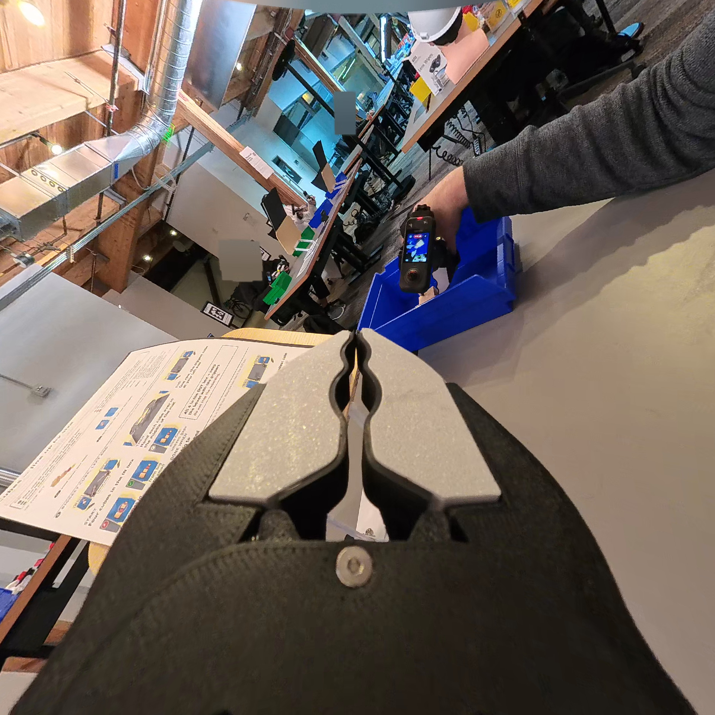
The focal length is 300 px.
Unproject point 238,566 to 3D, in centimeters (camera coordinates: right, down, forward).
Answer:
(-1.9, 3.4, 4.9)

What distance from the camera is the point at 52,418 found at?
130.01 inches

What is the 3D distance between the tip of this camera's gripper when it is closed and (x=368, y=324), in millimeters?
510

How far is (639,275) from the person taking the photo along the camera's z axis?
1.127ft

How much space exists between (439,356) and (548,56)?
1.79 meters

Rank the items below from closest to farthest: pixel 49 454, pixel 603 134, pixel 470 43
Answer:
pixel 603 134 < pixel 49 454 < pixel 470 43

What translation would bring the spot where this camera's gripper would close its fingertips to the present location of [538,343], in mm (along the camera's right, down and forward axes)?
(241, -9, 257)

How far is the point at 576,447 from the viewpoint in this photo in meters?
0.30

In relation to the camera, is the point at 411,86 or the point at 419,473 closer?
the point at 419,473

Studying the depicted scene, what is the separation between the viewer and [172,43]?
2930 millimetres

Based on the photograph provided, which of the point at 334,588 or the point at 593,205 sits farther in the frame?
the point at 593,205

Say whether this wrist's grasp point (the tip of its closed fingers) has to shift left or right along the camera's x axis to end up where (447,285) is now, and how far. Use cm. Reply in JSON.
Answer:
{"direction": "right", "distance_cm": 16.2}

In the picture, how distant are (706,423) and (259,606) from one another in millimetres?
356

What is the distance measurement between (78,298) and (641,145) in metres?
5.31

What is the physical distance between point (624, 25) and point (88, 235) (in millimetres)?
5715

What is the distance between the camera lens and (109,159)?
3045mm

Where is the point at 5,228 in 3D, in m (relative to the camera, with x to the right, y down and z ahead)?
(-2.828, -1.038, 2.407)

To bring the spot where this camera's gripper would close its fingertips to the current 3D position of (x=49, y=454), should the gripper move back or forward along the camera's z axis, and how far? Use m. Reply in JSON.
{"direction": "forward", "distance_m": 0.285}

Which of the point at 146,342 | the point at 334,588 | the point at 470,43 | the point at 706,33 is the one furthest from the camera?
the point at 146,342

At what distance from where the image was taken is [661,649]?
0.666 feet

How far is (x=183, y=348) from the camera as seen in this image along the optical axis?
48.5cm

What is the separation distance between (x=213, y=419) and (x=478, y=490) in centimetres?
38.8

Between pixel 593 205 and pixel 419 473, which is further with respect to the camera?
pixel 593 205

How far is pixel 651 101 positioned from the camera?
13.09 inches

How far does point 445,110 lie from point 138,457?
1.87m

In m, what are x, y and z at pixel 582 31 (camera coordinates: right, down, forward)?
(1.148, -1.658, 1.527)

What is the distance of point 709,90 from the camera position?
29.8cm
